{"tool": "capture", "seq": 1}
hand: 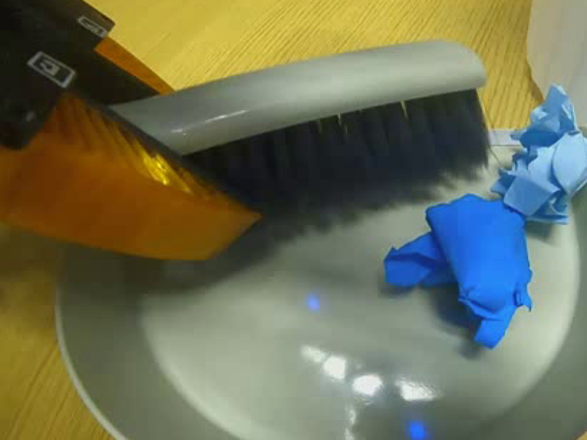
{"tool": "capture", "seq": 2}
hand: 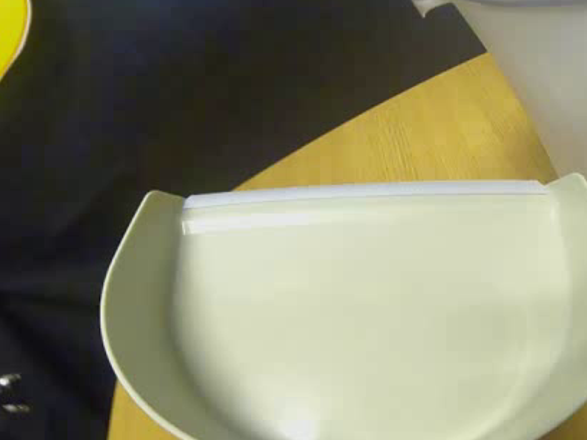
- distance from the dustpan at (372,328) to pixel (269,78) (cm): 50.5
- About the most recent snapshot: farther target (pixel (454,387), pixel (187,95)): pixel (187,95)
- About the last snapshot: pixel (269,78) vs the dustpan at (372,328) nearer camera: dustpan at (372,328)
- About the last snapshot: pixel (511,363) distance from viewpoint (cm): 13.7
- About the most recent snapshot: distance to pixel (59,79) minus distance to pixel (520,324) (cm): 42.2
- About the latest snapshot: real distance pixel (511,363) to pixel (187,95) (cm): 57.3
